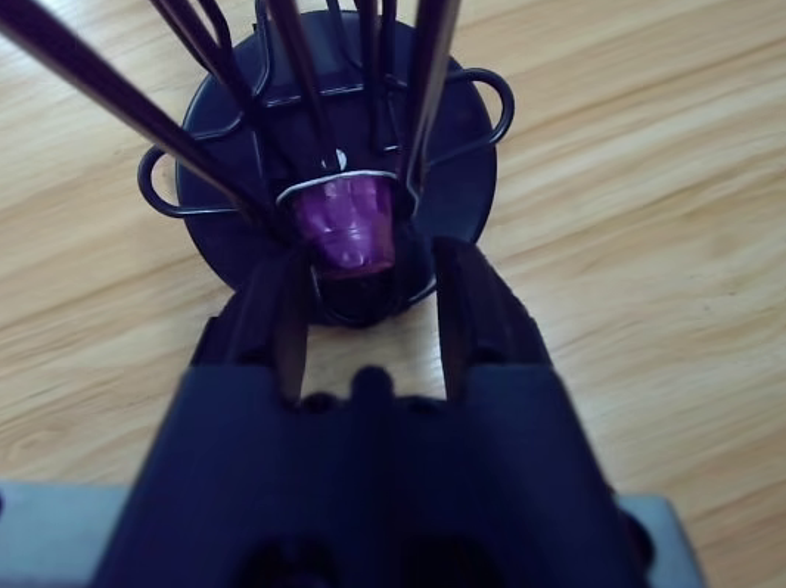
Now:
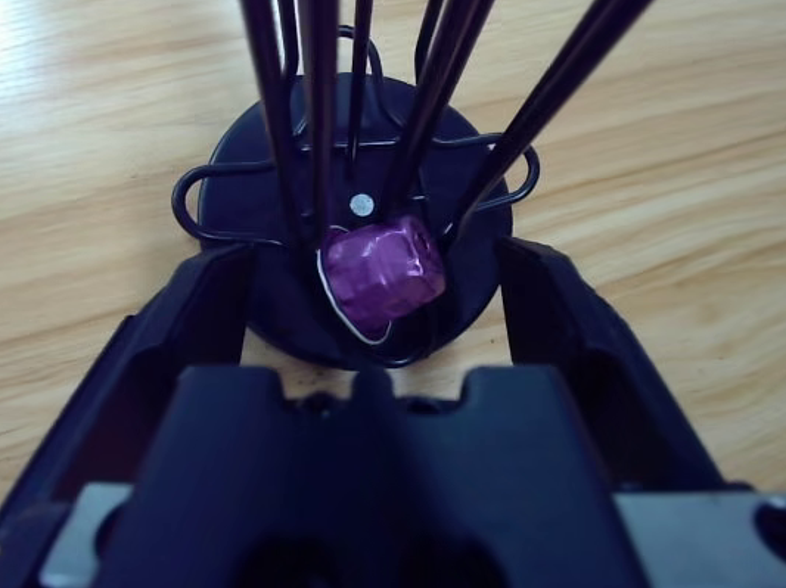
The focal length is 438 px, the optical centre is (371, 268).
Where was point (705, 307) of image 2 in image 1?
[719, 238]
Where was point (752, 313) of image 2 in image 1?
[776, 241]
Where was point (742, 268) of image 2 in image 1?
[769, 192]
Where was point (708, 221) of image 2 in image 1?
[732, 139]
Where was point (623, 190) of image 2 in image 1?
[629, 112]
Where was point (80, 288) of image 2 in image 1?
[87, 263]
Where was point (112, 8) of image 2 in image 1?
out of view
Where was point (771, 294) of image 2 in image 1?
out of view
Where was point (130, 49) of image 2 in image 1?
[98, 18]
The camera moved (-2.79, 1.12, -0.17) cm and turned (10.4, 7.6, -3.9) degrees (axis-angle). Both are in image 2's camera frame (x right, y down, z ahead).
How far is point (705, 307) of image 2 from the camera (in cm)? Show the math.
Match in image 1: (719, 238)
Lens distortion: small
Corrected for the turn = (719, 238) rotated by (-10.4, -7.6, 3.9) degrees = (634, 337)
Parallax in x = 634 - 705 = -71 px
Pixels from centre = 634 - 371 = 263 px
Depth = (focal length × move right - pixels from centre × move ahead) / parallax = (438 × (-2.79) - 263 × (-0.17)) / (-71) = (-1222.02 - (-44.71)) / (-71) = -1177.31 / (-71) = 16.6 cm
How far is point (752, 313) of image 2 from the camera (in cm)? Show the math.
Match in image 1: (776, 241)
Lens distortion: small
Corrected for the turn = (776, 241) rotated by (-10.4, -7.6, 3.9) degrees = (681, 343)
Parallax in x = 681 - 752 = -71 px
Pixels from centre = 681 - 371 = 310 px
Depth = (focal length × move right - pixels from centre × move ahead) / parallax = (438 × (-2.79) - 310 × (-0.17)) / (-71) = (-1222.02 - (-52.7)) / (-71) = -1169.32 / (-71) = 16.5 cm
